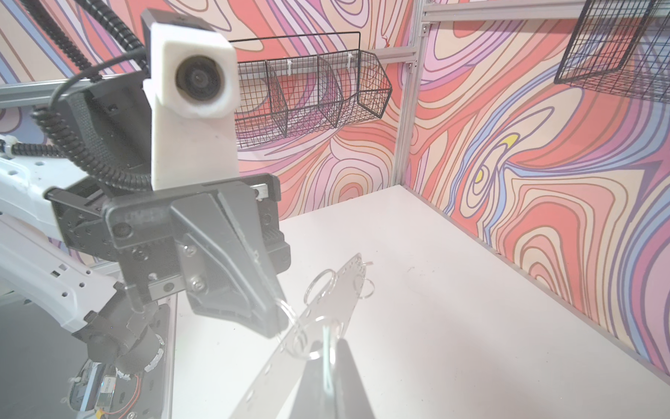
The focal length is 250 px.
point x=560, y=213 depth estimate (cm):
51.4
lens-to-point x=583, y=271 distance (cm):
50.1
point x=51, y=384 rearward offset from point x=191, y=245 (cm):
25.3
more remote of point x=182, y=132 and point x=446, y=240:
point x=446, y=240
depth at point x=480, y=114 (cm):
61.7
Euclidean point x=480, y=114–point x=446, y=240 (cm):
30.1
